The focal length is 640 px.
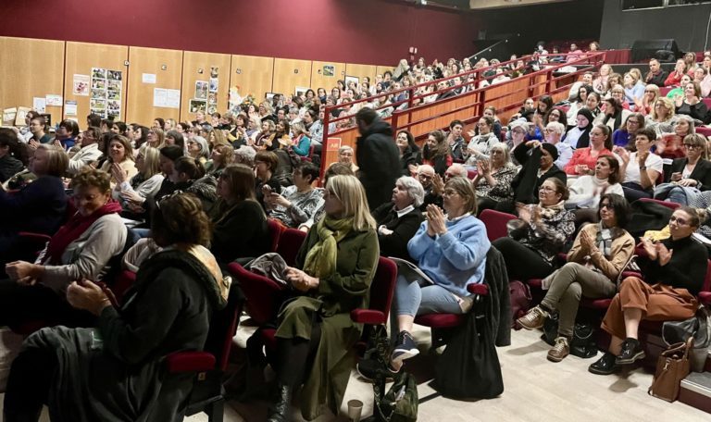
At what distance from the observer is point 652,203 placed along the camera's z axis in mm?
4516

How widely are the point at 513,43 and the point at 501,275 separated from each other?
14.6 meters

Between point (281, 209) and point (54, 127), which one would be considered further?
point (54, 127)

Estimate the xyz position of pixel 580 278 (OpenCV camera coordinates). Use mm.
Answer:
(1383, 413, 3922)

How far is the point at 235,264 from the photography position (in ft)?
10.7

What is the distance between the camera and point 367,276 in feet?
9.47

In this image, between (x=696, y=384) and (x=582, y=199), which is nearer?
(x=696, y=384)

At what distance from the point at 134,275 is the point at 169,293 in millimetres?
795

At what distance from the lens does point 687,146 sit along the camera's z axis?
17.8 feet

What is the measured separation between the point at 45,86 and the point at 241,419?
34.6 feet

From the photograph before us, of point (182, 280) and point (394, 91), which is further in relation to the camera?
point (394, 91)

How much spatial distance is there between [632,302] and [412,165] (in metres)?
3.12

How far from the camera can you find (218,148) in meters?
5.57

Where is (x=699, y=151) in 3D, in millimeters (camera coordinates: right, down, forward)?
(2882, -500, 5336)

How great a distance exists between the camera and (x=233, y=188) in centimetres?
356

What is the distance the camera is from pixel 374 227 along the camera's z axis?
3029mm

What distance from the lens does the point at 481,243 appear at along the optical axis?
11.0ft

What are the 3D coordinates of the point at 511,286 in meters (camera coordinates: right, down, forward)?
(1.06, 0.51, 4.32)

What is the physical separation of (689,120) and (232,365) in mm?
4754

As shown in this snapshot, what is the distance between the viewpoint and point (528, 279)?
170 inches

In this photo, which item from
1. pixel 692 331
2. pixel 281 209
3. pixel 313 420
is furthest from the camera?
pixel 281 209

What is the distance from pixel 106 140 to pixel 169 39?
759 centimetres

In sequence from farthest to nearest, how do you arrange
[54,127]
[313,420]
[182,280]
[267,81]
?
1. [267,81]
2. [54,127]
3. [313,420]
4. [182,280]
